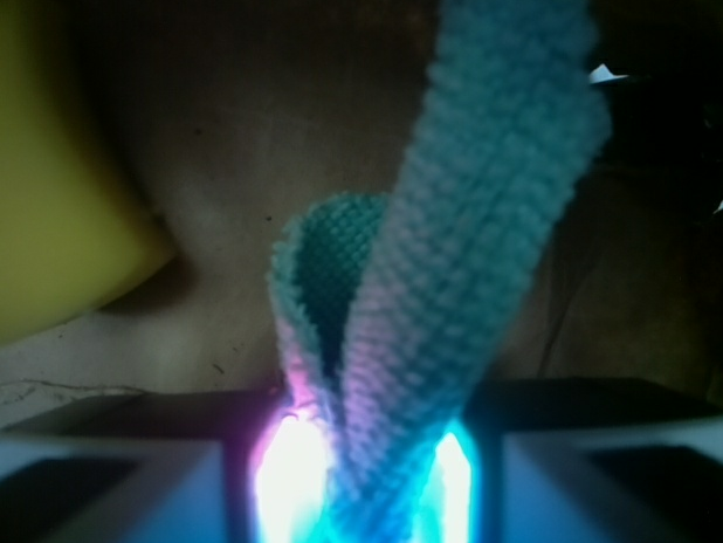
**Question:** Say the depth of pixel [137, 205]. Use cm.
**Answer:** 7.5 centimetres.

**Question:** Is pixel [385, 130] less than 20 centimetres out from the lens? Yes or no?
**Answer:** Yes.

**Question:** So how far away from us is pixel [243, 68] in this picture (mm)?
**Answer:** 75 millimetres.

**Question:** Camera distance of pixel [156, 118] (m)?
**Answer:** 0.075 metres.

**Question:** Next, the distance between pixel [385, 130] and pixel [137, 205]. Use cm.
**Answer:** 5.2 centimetres.

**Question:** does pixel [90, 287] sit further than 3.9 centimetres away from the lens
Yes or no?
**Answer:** Yes.

